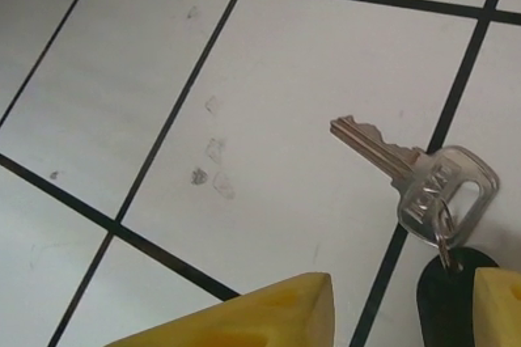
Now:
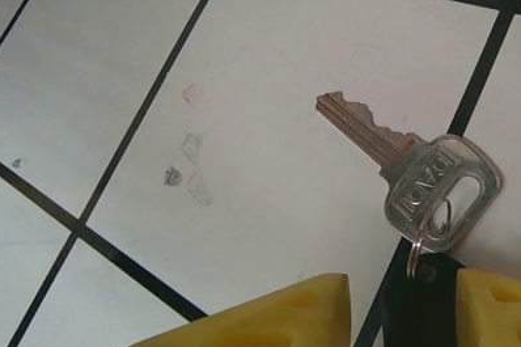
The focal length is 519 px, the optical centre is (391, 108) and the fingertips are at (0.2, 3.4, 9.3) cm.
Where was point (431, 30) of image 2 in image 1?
[420, 39]
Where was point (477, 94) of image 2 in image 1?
[461, 92]
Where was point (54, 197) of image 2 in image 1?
[90, 202]
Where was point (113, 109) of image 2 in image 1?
[141, 122]
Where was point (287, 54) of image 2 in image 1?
[297, 66]
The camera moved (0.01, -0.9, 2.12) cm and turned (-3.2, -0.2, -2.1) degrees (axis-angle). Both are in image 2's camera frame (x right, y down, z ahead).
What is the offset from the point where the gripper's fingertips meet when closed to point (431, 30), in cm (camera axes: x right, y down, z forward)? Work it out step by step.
Match in image 1: (420, 39)
Lens distortion: small
With the camera's turn undone = (420, 39) rotated by (3.2, 0.2, 2.1) degrees = (425, 10)
Shift in y = 10 − 30 = -20 px
Pixels from centre = 10 − 108 = -98 px
Depth = (focal length × move down − pixels from centre × move ahead) ÷ shift = (519 × (-0.9) − (-98) × 2.12) ÷ (-20) = (-467.1 − (-207.76)) ÷ (-20) = -259.34 ÷ (-20) = 13.0 cm
Right of the camera = (x − centre x) × depth ÷ focal length = (431 − 391) × 13.0 ÷ 519 = 1.0 cm
Down from the camera = (y − centre y) × depth ÷ focal length = (30 − 108) × 13.0 ÷ 519 = -2.0 cm
From the fingertips = (right, down, depth) − fingertips = (1.0, -2.0, 13.0) − (0.2, 3.4, 9.3) = (0.8, -5.4, 3.7) cm
Would closing now pinch that exact spot? no
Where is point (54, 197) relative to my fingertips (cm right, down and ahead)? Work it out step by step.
Match in image 1: (90, 202)
Lens distortion: small
With the camera's turn undone = (90, 202) rotated by (3.2, 0.2, 2.1) degrees = (92, 161)
Shift in x = 92 − 54 = 38 px
Pixels from centre = 92 − 391 = -299 px
Depth = (focal length × move right − pixels from centre × move ahead) ÷ shift = (519 × 0.01 − (-299) × 2.12) ÷ 38 = (5.19 − (-633.88)) ÷ 38 = 639.07 ÷ 38 = 16.8 cm
Right of the camera = (x − centre x) × depth ÷ focal length = (54 − 391) × 16.8 ÷ 519 = -10.9 cm
Down from the camera = (y − centre y) × depth ÷ focal length = (197 − 108) × 16.8 ÷ 519 = 2.9 cm
From the fingertips = (right, down, depth) − fingertips = (-10.9, 2.9, 16.8) − (0.2, 3.4, 9.3) = (-11.1, -0.5, 7.5) cm
Would closing now pinch that exact spot? no
